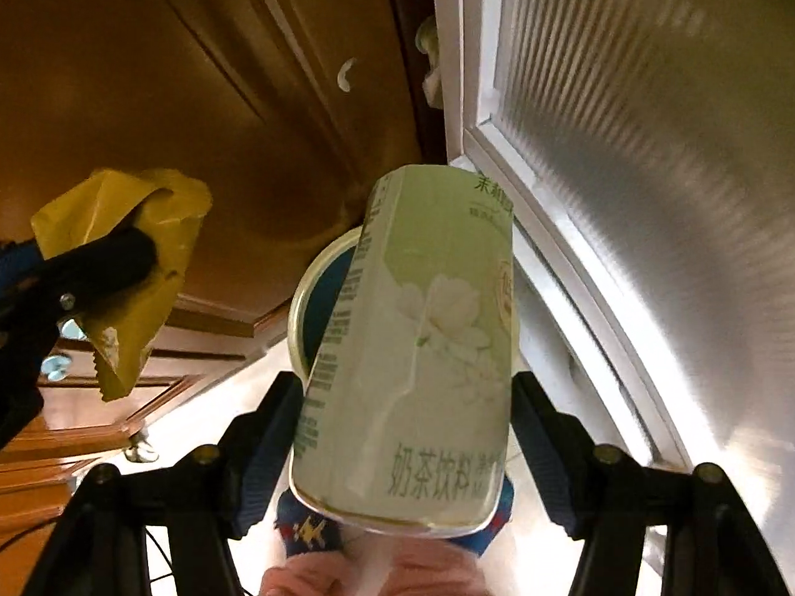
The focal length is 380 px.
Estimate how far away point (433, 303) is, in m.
0.10
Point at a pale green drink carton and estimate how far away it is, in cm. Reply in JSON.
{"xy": [417, 335], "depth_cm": 9.6}
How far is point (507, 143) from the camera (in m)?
0.19
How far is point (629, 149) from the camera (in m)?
0.11
